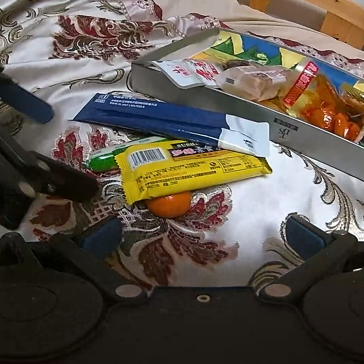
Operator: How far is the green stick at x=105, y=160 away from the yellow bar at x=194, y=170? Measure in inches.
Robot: 2.7
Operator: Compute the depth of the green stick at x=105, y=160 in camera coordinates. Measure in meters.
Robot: 0.182
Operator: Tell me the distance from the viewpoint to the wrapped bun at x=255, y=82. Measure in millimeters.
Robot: 239
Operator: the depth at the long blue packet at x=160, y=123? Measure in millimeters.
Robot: 200
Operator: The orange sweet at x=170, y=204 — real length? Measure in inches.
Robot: 1.1
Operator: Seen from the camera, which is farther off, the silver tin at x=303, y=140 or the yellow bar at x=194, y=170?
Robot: silver tin
